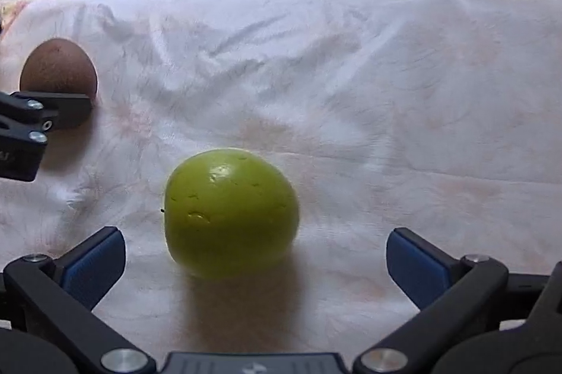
Going by the picture alone, is the green round fruit seen at (232,208) up or down from the kiwi? One word.
down
Horizontally in the photo, is the path from the kiwi to the green round fruit seen at (232,208) to the right or to the left?
right
Is the green round fruit seen at (232,208) too wide to go between the gripper's fingers at their full opening of 30 millimetres?
yes
In this wrist-camera image, is the kiwi farther from the camera than the green round fruit seen at (232,208) or closer to it?
farther
